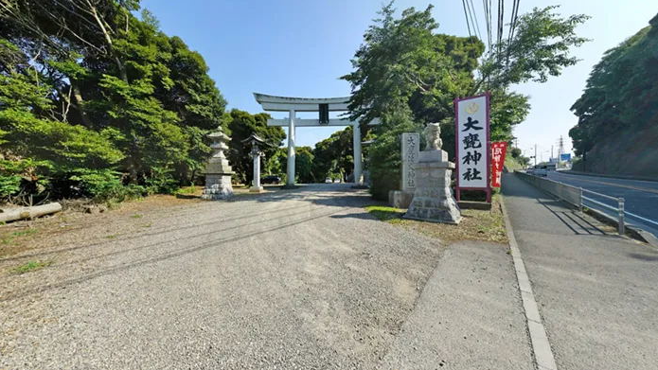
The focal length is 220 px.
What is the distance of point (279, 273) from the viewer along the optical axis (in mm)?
2932

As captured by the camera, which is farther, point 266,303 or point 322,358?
point 266,303

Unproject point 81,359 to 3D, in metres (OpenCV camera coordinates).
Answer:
(-1.73, 1.22, 1.55)

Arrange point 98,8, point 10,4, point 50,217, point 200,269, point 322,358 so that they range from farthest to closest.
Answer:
point 98,8 > point 10,4 > point 50,217 > point 200,269 > point 322,358

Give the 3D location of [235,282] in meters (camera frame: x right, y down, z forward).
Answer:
(-1.13, 1.18, 2.67)

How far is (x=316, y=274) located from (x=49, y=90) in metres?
11.9

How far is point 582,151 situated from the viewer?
104 ft

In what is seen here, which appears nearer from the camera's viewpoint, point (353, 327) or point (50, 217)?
point (353, 327)

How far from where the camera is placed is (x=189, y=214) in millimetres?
6652

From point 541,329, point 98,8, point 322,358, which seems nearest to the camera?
point 322,358

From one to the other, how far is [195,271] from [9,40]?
13.4 m

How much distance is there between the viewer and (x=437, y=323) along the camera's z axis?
1.98 m

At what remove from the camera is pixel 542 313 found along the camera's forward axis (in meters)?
2.12

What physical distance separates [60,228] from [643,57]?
3632 centimetres

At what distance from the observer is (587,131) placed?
1079 inches

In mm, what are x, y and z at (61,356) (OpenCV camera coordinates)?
(-1894, 1211, 1568)

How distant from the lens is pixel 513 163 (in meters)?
47.5

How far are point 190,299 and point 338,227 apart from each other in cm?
333

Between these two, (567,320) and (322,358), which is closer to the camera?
(322,358)

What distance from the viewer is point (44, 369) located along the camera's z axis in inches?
57.3

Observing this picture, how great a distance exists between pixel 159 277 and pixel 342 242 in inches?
109

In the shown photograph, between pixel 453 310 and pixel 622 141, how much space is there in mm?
36746

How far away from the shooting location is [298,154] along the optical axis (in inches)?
1019
